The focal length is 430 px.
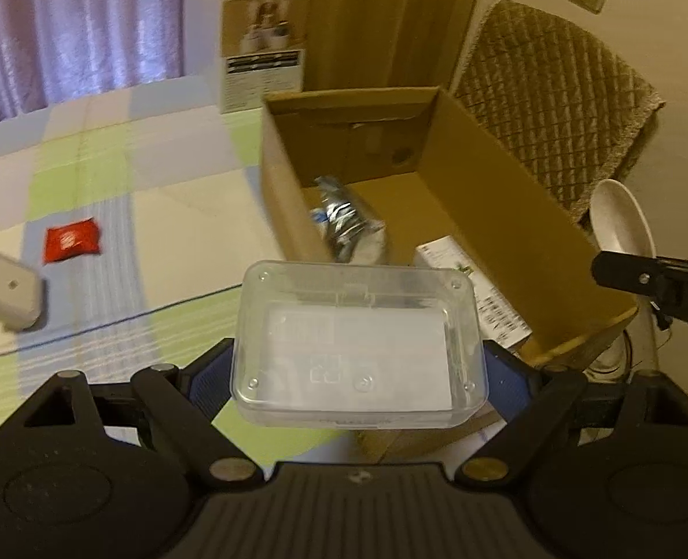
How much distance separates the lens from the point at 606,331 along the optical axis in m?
0.274

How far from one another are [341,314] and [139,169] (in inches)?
18.29

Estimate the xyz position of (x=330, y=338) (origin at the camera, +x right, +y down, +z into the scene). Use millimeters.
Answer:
(-4, 19, 137)

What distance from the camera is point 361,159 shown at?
50.6 cm

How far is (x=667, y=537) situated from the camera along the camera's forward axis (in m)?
0.038

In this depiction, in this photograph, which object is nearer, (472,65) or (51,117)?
(51,117)

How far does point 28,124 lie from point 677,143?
1086mm

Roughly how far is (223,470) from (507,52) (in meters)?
0.899

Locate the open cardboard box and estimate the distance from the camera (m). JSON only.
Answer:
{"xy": [495, 214], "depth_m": 0.435}

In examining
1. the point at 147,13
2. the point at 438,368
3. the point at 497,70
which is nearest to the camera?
the point at 438,368

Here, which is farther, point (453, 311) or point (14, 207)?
point (14, 207)

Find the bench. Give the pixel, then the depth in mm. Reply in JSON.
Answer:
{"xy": [148, 197], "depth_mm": 469}

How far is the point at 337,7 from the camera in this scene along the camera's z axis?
2.270ft

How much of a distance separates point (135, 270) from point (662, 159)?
2.697 feet

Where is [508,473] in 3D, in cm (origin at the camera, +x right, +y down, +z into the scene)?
(2.6, 3.2, 6.1)

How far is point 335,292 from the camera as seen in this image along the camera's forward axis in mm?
146

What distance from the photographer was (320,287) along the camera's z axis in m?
0.146

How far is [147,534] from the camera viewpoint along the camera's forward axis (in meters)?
0.046

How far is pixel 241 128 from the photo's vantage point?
1.896 ft
